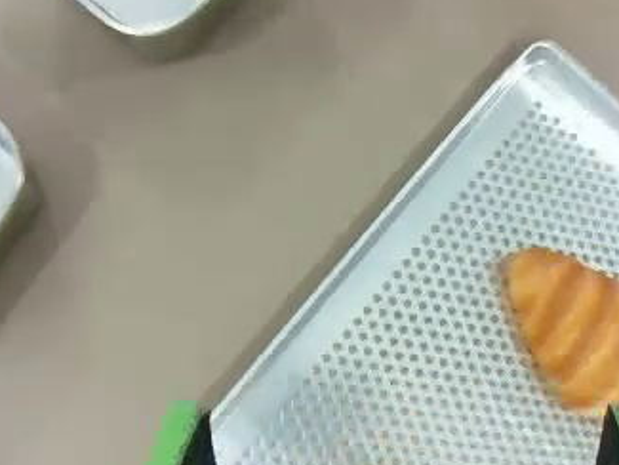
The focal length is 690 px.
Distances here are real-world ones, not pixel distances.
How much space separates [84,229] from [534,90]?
26.2 cm

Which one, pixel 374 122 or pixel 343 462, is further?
pixel 374 122

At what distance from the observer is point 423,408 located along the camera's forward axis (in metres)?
0.351

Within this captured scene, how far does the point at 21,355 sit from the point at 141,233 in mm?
94

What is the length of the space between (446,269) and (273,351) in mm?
101

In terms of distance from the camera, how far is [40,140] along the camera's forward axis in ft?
1.182

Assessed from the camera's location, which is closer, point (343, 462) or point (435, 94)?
point (343, 462)

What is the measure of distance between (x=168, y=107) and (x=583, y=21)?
252mm

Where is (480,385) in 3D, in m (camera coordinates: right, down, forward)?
(0.090, 0.082, 0.354)

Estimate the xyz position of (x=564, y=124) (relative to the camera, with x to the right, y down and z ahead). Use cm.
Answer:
(14.6, -6.2, 37.5)

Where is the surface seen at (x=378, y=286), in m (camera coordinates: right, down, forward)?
(0.035, 0.028, 0.357)

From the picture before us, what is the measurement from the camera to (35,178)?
1.173 feet

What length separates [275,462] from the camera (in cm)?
34.4

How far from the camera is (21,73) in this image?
0.365m

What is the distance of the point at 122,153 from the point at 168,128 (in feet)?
0.092

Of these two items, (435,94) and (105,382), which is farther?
(435,94)

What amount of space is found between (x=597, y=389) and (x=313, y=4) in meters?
0.260

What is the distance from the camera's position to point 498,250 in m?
0.363

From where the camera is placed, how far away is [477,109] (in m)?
0.360

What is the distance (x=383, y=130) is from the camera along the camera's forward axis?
0.370 m

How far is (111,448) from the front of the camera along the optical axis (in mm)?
342
